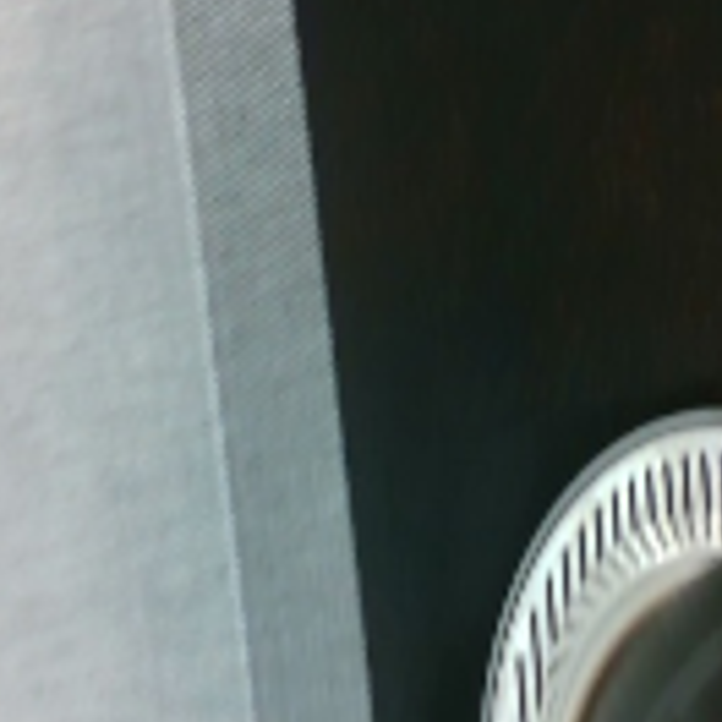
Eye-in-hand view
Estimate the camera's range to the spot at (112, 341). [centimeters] 47.1cm.
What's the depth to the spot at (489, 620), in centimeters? 44.9cm.
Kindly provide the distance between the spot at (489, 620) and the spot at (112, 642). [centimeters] 13.2cm.
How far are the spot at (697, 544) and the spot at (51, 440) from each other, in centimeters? 22.2cm.
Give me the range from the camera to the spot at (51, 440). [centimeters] 47.4cm.
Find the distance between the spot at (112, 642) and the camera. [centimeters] 47.0cm.
